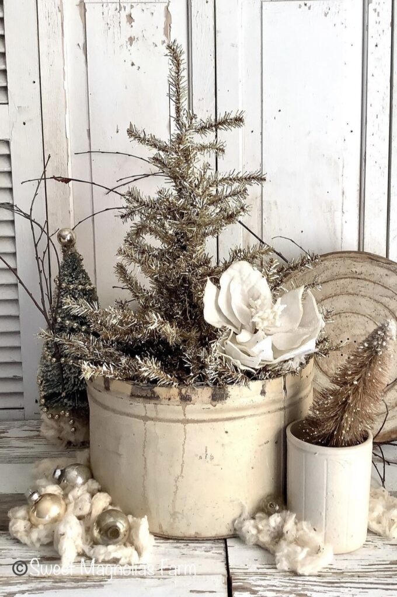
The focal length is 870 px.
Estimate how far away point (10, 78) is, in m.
1.206
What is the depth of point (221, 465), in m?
0.934
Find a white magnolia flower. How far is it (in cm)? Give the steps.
Location: (260, 319)
Opposite edges: (205, 290), (315, 346)
Size in the image = √((315 − 205)² + (346 − 290)²) = 123 px
Physical size ≈ 13.2 cm
Depth = focal length × physical size / size in the image = 870 × 13.2 / 123 = 93.4 cm
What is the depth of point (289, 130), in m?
1.216
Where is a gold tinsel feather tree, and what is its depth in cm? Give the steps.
Location: (172, 259)
Opposite edges: (146, 380), (179, 46)
Size in the image = √((179 − 146)² + (380 − 46)²) = 336 px
Physical size ≈ 37.4 cm
Depth = focal length × physical size / size in the image = 870 × 37.4 / 336 = 96.8 cm
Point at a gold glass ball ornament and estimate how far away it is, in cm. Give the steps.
Location: (45, 508)
Opposite edges: (28, 504), (65, 512)
Size in the image = √((65 − 28)² + (512 − 504)²) = 38 px
Physical size ≈ 4.1 cm
Depth = focal length × physical size / size in the image = 870 × 4.1 / 38 = 93.9 cm
